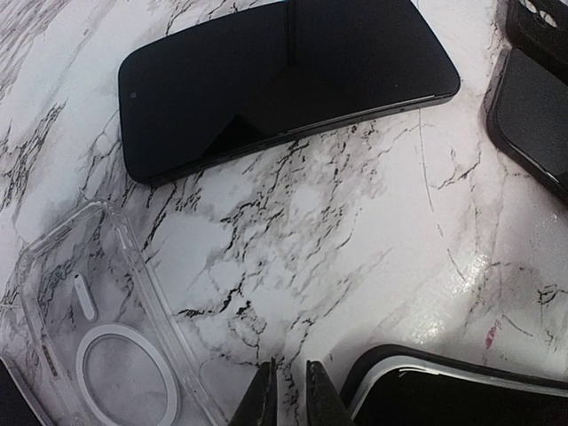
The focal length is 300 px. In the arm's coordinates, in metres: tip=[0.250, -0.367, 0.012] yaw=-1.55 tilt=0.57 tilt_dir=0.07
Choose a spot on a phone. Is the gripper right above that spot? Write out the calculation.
Phone: pixel (261, 77)
Where the gripper would land: (292, 369)
Gap right in the picture: about -0.010 m
Gap up in the picture: about 0.107 m
Picture right, in the arm's axes = (cos(yaw), sin(yaw)) = (cos(-1.55), sin(-1.55)) = (0.021, -1.000)
Picture up, in the arm's axes = (-sin(yaw), cos(yaw)) = (1.000, 0.021)
Move = gap right * picture right + gap up * picture up = -0.010 * (0.021, -1.000) + 0.107 * (1.000, 0.021) = (0.107, 0.012) m
New position = tip + move = (0.250, -0.367) + (0.107, 0.012) = (0.357, -0.355) m
Length of the move = sqrt(0.107^2 + 0.012^2) = 0.108 m
Lined up (within 0.02 m)? 0.108 >= 0.02, so no
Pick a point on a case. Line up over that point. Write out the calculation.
Case: pixel (119, 361)
Where the gripper would land: (292, 369)
Gap right in the picture: about -0.072 m
Gap up in the picture: about -0.005 m (as if seen from straight overhead; perspective puts the point's pixel above the landing spot)
Picture right, in the arm's axes = (cos(yaw), sin(yaw)) = (cos(-1.55), sin(-1.55)) = (0.021, -1.000)
Picture up, in the arm's axes = (-sin(yaw), cos(yaw)) = (1.000, 0.021)
Move = gap right * picture right + gap up * picture up = -0.072 * (0.021, -1.000) + (-0.005) * (1.000, 0.021) = (-0.007, 0.072) m
New position = tip + move = (0.250, -0.367) + (-0.007, 0.072) = (0.243, -0.295) m
Length of the move = sqrt((-0.007)^2 + 0.072^2) = 0.072 m
Lined up to begin with (within 0.02 m)? 0.072 >= 0.02, so no
